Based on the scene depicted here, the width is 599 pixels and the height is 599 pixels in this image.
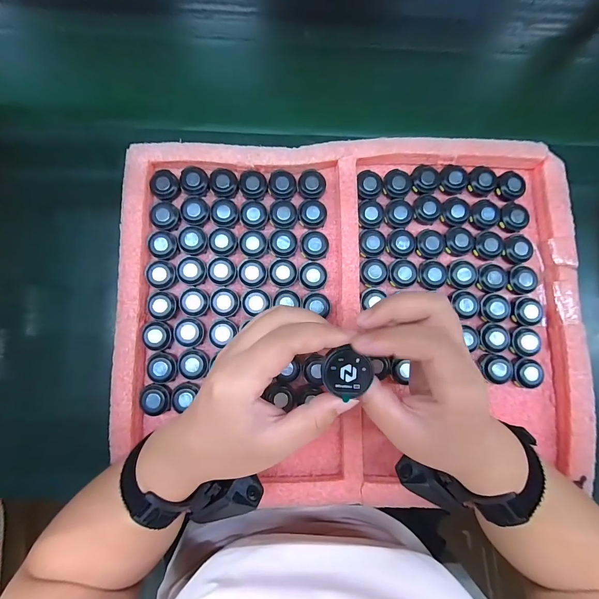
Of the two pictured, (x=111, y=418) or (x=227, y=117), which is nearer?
(x=111, y=418)

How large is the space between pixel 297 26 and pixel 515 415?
1215mm

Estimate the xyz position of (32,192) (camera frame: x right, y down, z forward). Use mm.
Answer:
(-347, -139, 391)

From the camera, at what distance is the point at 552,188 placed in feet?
1.035

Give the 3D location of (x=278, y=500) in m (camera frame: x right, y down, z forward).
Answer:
(-0.020, 0.188, 0.281)

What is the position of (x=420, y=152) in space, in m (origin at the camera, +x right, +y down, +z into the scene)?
(0.128, -0.155, 0.317)

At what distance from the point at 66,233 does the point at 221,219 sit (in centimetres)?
27.3

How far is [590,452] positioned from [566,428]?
2.7cm

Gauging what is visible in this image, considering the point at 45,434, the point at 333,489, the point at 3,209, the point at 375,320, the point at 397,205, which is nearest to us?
the point at 375,320

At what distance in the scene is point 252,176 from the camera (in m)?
0.313

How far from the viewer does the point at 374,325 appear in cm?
17.4

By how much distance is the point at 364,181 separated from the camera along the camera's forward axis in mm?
315

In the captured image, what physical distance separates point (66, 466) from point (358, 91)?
51.03 inches

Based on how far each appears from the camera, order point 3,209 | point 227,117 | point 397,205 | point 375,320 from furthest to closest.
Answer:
1. point 227,117
2. point 3,209
3. point 397,205
4. point 375,320

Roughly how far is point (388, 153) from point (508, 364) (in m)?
0.246

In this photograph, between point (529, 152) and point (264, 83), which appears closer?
point (529, 152)

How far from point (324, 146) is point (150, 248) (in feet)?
0.679

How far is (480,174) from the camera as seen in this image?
318 millimetres

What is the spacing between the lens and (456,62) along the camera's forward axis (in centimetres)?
94.5

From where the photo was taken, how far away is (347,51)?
1004mm

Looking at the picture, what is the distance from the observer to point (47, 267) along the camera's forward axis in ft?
1.323

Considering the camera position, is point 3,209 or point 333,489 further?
point 3,209

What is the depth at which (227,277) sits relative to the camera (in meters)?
0.305
